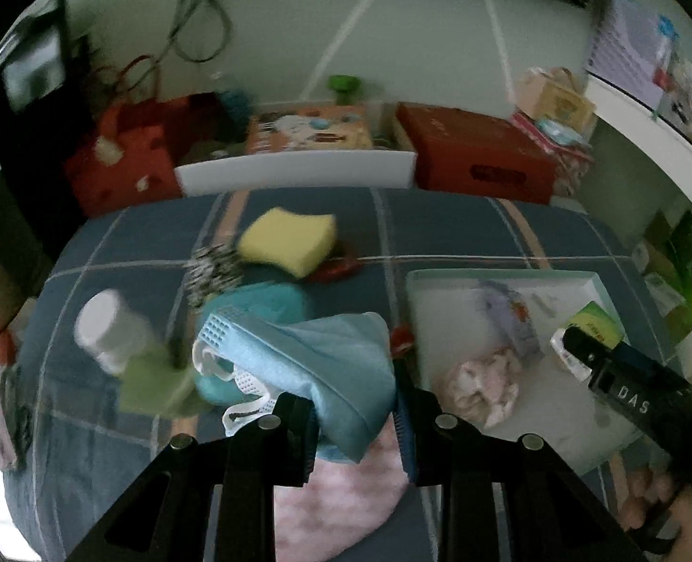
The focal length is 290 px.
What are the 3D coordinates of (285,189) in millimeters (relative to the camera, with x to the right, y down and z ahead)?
(-92, -139, 422)

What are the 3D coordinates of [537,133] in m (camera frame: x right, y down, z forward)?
(0.477, -0.379, 0.549)

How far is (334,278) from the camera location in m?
0.31

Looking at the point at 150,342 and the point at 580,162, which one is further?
the point at 580,162

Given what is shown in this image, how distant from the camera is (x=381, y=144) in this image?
57.2 centimetres

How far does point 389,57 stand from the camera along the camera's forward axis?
538 mm

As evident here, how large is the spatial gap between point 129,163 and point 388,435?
57.4 centimetres

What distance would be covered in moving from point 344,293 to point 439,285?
0.10 metres

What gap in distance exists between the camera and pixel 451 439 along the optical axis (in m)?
0.07

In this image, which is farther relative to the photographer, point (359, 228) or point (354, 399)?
point (359, 228)

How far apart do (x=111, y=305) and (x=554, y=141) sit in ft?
2.78

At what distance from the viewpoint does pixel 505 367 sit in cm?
22.0

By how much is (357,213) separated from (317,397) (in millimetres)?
324

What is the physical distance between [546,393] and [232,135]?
29.11 inches

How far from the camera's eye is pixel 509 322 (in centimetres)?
24.3

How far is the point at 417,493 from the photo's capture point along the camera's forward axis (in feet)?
0.60

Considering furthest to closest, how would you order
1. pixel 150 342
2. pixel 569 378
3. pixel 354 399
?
1. pixel 569 378
2. pixel 150 342
3. pixel 354 399

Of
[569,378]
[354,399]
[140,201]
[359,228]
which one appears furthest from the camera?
[140,201]

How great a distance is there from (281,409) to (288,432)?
12 mm

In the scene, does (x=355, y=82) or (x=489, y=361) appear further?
(x=355, y=82)

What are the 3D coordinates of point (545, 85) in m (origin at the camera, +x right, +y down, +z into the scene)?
(0.482, -0.489, 0.466)

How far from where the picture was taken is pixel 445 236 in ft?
1.20

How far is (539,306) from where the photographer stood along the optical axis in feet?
0.96
